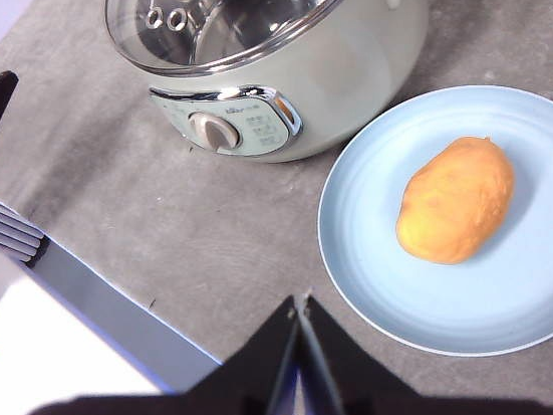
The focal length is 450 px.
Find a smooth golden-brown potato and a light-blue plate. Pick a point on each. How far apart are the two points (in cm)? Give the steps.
Smooth golden-brown potato: at (456, 201), depth ≈ 28.0 cm
Light-blue plate: at (543, 270), depth ≈ 29.6 cm
Offset across the image ≈ 7.6 cm
Depth offset = 29.6 - 28.0 = 1.6 cm
Distance = sqrt(offset across the image^2 + depth offset^2) = sqrt(7.6^2 + 1.6^2) = 7.8 cm
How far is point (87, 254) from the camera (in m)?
0.458
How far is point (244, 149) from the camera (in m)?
0.356
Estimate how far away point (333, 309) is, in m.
0.341
